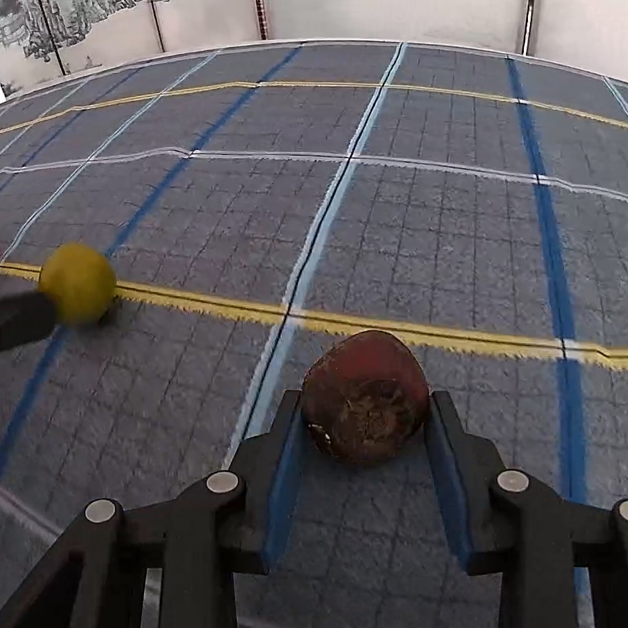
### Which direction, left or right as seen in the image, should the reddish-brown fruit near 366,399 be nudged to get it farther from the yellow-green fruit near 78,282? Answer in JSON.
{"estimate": "right"}

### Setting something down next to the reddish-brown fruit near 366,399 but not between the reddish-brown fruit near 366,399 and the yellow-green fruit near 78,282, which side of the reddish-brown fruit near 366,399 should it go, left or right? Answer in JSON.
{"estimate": "right"}

